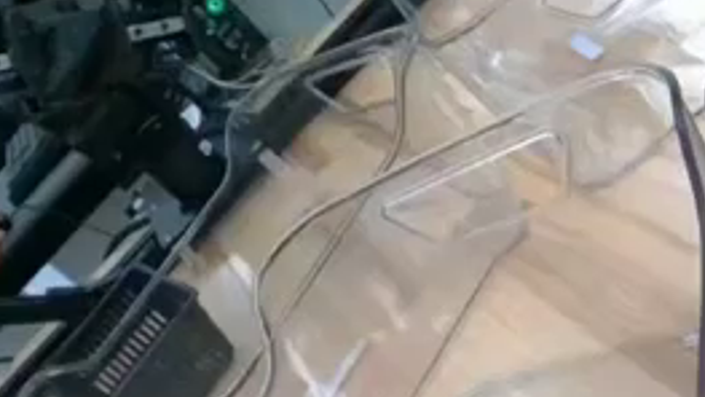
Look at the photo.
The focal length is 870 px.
range delta the spot at pixel x=298, y=248 minus the spot at pixel x=387, y=288: 117 mm
the spot at pixel x=277, y=333 distance from viewpoint: 545 mm
extra depth of the spot at pixel x=344, y=374 over the spot at pixel x=607, y=395: 126 mm
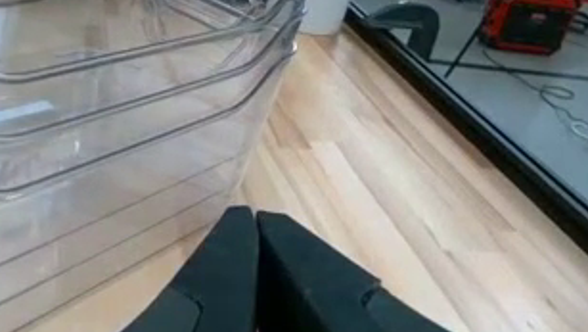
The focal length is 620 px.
the spot at pixel x=541, y=261 distance from viewpoint: 440 mm
extra depth of the spot at pixel x=259, y=164 over the spot at pixel x=96, y=252: 155 mm
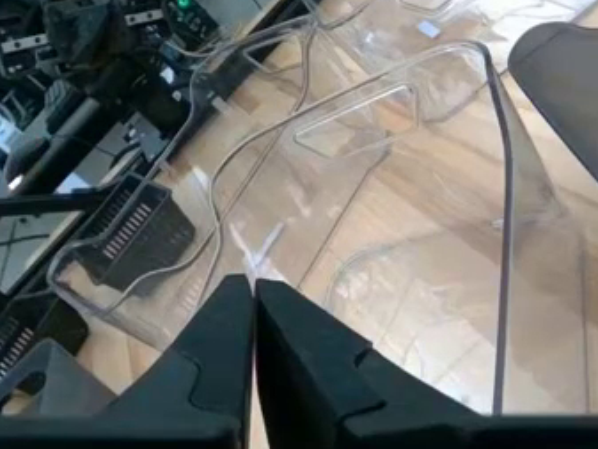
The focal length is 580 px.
the spot at pixel x=371, y=7 distance from viewpoint: 633 mm
